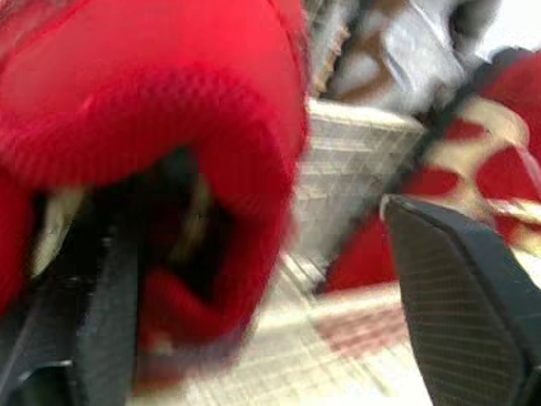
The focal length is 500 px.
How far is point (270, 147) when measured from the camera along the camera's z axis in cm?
6.4

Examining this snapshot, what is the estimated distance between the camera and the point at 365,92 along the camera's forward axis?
0.250 m

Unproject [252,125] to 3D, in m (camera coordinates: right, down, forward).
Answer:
(-0.002, -0.010, 0.062)

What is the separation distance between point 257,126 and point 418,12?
205 mm

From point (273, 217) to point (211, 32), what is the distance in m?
0.026

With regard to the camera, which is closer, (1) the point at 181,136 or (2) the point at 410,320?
(1) the point at 181,136

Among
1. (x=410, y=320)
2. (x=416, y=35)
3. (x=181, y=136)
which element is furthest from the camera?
(x=416, y=35)

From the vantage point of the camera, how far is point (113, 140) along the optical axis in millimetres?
58

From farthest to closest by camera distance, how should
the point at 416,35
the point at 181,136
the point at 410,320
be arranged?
the point at 416,35, the point at 410,320, the point at 181,136

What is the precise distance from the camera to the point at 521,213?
20.5cm

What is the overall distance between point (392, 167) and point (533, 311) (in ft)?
0.663

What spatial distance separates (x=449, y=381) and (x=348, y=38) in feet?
0.683

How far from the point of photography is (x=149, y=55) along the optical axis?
0.190 feet

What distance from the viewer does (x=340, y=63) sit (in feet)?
0.850

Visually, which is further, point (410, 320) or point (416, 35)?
point (416, 35)

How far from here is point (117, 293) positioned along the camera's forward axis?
70 mm

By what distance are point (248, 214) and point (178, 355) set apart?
30mm

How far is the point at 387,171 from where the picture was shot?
266 millimetres

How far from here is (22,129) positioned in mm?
58

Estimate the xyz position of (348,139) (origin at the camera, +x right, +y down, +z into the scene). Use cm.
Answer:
(3.7, -3.1, 24.6)

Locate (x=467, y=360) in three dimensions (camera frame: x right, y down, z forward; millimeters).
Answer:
(28, 22, 75)

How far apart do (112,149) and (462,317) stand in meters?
0.054

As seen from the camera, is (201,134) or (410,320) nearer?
(201,134)
